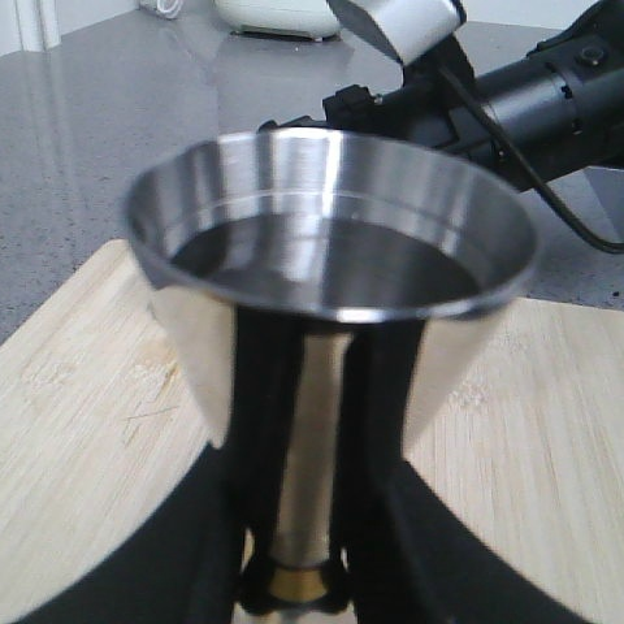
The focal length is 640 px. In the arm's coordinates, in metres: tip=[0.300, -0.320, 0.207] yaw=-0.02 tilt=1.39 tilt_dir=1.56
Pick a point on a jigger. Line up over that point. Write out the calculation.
Jigger: at (332, 272)
Where the gripper would land: (300, 467)
Offset right in the picture ≈ 0.004 m
Offset up in the picture ≈ 0.000 m
Picture right, in the arm's axes = (cos(yaw), sin(yaw)) = (cos(-0.02), sin(-0.02)) = (1.000, -0.020)
Picture up, in the arm's axes = (-sin(yaw), cos(yaw)) = (0.020, 1.000)
Move = offset right × picture right + offset up × picture up = 0.004 × (1.000, -0.020) + 0.000 × (0.020, 1.000) = (0.004, 0.000) m
Goal = tip + move = (0.300, -0.320) + (0.004, 0.000) = (0.304, -0.320) m
Distance to move = √(0.004² + 0.000²) = 0.004 m
Already lined up (within 0.02 m)? 0.004 < 0.02, so yes
